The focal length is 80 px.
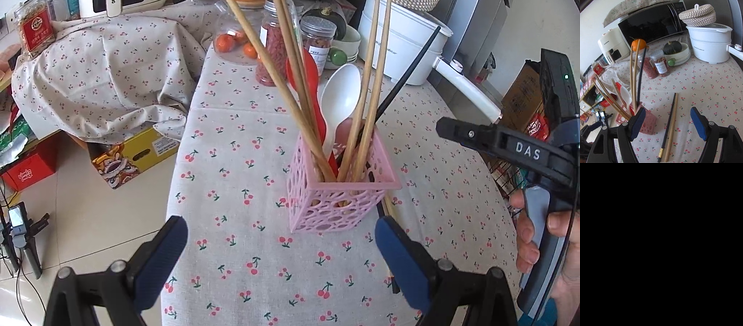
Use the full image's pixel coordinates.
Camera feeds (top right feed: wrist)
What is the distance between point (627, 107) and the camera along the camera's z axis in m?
0.19

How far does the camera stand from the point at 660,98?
289 millimetres

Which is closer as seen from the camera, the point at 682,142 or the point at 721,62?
the point at 682,142

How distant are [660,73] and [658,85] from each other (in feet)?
0.19

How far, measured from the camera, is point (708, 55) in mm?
284

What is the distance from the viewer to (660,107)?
0.27 metres

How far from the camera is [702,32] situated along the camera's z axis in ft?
0.74

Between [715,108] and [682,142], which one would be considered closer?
[682,142]

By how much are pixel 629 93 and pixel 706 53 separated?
1.098 ft

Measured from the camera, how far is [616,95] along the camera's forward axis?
951 mm

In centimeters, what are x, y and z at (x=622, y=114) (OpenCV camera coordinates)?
(-11.2, 8.8, 18.2)

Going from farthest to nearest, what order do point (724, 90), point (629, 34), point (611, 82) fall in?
point (611, 82)
point (629, 34)
point (724, 90)

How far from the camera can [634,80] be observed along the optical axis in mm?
172

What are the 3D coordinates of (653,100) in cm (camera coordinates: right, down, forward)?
(-3.1, 7.5, 29.3)

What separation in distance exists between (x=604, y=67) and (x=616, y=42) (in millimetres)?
278

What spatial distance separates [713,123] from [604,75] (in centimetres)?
75.9

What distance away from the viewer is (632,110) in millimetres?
199
